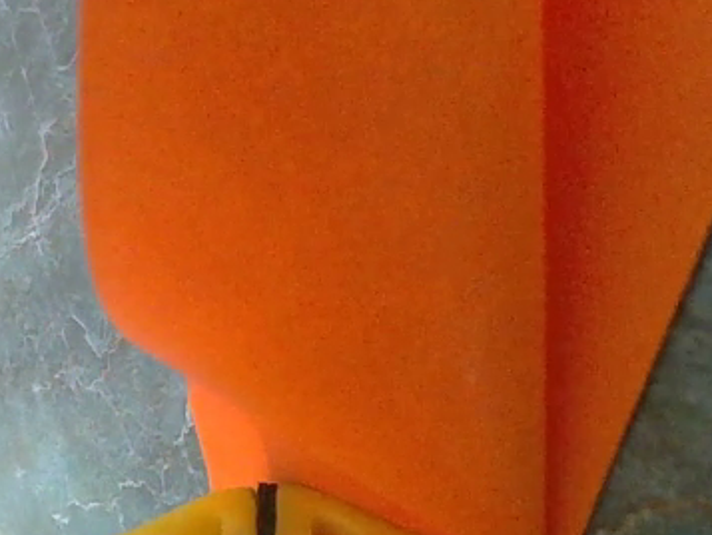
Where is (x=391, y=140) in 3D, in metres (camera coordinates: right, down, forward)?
(0.003, -0.011, 0.070)

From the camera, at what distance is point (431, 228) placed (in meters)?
0.07

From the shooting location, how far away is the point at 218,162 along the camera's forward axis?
0.296ft

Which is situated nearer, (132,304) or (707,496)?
(707,496)

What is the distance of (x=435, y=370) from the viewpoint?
0.07m

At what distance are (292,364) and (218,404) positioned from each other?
0.02m

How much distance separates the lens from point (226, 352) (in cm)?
9.7

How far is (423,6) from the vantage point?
2.56 inches

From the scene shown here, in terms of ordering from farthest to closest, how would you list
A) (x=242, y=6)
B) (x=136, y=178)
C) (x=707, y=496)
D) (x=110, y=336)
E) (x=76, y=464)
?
(x=76, y=464), (x=110, y=336), (x=136, y=178), (x=242, y=6), (x=707, y=496)

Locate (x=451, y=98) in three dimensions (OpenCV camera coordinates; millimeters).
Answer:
(8, -14, 65)

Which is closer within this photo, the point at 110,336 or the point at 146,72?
the point at 146,72

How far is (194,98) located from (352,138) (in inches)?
1.06

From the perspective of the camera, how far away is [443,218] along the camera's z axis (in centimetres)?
6.8

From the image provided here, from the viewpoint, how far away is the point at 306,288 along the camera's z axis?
3.27 inches

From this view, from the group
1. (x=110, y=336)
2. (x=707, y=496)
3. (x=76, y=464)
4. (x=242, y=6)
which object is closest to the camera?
(x=707, y=496)

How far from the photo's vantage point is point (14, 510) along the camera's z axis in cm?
20.4

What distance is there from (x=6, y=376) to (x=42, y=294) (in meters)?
0.04

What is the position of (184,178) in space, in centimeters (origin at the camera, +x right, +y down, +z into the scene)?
(-2.2, -1.1, 9.6)

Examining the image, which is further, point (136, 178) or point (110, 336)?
point (110, 336)

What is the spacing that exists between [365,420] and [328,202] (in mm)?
23

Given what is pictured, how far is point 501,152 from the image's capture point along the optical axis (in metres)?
0.06

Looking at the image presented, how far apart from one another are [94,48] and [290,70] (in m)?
0.04
